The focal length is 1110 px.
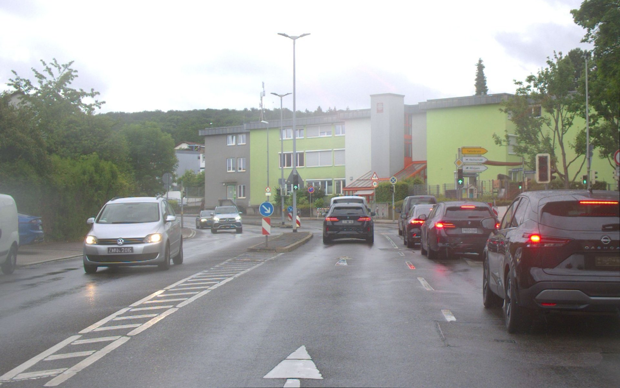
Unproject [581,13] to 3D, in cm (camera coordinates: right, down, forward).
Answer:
(949, -610, 3845)

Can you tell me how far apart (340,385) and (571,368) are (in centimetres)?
255

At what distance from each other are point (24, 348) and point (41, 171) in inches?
1044

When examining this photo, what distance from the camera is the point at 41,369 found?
9.21 metres

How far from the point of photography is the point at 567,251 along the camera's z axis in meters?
11.4

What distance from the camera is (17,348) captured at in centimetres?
1055

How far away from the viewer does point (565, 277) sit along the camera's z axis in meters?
11.4

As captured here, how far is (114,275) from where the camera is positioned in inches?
907

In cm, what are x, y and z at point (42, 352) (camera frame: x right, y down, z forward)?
(-244, 148, 1016)

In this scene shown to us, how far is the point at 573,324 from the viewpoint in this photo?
11.3 m

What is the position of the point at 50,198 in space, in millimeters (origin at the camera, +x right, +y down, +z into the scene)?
(-8767, 276, 37641)

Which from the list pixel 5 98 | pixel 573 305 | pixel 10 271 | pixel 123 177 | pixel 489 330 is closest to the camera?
pixel 573 305

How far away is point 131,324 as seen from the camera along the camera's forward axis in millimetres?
12489

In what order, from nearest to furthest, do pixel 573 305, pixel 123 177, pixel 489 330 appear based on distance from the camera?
pixel 573 305 < pixel 489 330 < pixel 123 177

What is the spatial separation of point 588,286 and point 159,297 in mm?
7032

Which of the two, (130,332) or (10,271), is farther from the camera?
(10,271)

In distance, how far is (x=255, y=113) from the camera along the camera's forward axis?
32.3 m

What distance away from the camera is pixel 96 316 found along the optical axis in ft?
44.2

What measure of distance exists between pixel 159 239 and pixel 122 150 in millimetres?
35442

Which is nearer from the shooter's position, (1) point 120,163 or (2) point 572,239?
(2) point 572,239

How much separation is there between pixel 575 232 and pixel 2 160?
27.0 m

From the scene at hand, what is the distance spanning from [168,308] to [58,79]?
6247 cm
